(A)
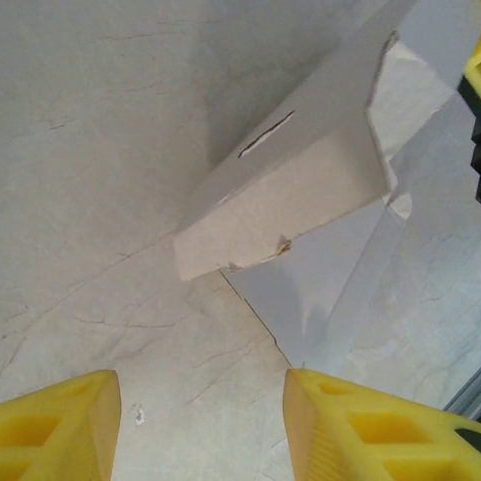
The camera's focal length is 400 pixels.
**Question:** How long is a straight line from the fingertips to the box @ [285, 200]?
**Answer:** About 6.8 centimeters

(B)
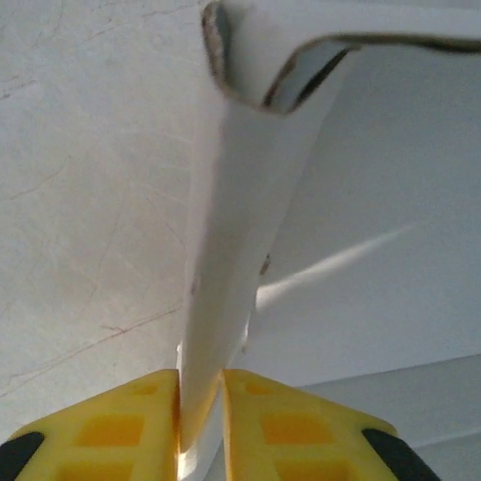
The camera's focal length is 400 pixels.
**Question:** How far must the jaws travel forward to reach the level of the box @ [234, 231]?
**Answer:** About 4.4 centimeters

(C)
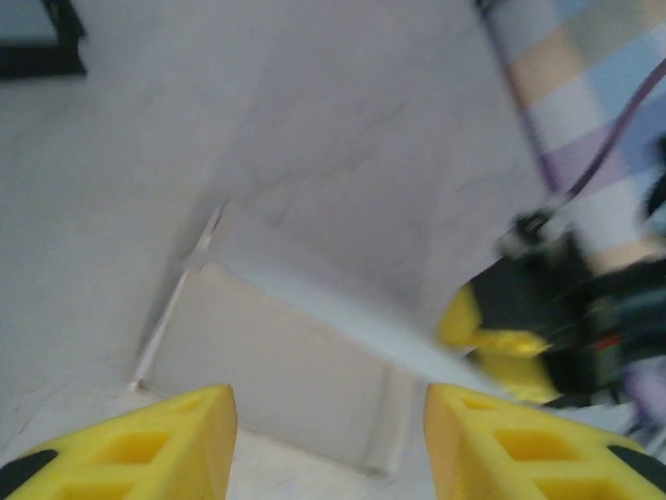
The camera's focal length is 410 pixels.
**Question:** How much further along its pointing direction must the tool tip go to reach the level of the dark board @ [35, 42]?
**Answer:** About 21.8 centimeters

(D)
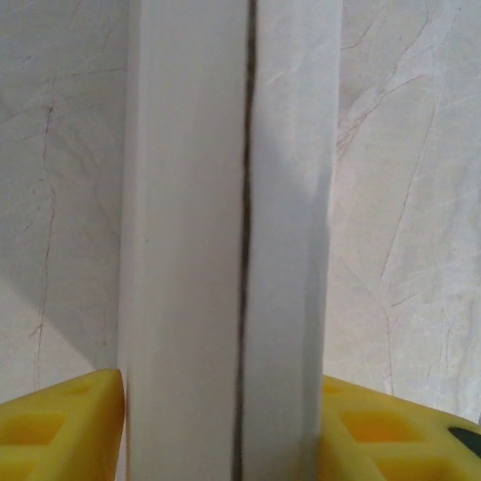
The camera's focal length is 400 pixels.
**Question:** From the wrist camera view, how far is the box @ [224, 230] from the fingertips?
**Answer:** About 5.2 centimeters

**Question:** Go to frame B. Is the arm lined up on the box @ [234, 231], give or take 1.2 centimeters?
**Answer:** No

